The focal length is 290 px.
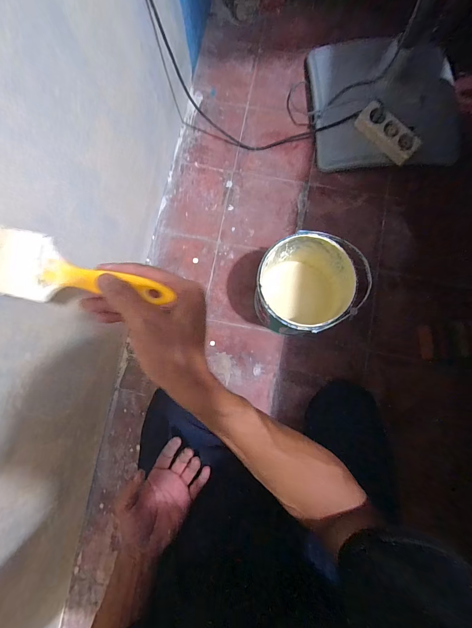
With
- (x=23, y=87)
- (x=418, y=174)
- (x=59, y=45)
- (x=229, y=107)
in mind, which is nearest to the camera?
(x=23, y=87)

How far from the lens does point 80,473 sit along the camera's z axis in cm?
59.9

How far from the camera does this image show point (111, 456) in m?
0.66

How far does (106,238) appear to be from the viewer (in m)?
0.54

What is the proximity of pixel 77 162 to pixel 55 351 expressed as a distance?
282mm

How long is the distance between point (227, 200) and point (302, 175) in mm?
208

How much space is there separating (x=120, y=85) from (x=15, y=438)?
1.867 ft

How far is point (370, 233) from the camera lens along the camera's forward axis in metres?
0.73

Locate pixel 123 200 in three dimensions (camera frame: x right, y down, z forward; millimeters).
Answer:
(-220, -222, 572)

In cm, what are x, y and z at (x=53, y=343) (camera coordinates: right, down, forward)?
(-27.4, 4.5, 44.0)

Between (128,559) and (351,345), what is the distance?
1.976ft

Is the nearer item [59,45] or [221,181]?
[59,45]

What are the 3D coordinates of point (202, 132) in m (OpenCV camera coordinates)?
(-0.091, -0.487, 0.785)

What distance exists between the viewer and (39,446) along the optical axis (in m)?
0.46

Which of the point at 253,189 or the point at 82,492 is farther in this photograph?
the point at 253,189

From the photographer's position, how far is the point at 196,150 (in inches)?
30.59

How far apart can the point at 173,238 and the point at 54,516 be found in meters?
0.62

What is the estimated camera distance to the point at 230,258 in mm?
734

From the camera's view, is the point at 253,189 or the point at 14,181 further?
the point at 253,189

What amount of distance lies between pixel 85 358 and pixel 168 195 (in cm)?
45.7

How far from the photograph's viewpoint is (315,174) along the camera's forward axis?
76.5cm

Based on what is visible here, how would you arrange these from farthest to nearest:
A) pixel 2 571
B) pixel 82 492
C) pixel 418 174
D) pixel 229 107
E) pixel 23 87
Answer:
pixel 229 107
pixel 418 174
pixel 82 492
pixel 2 571
pixel 23 87

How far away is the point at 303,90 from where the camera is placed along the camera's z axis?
788 mm
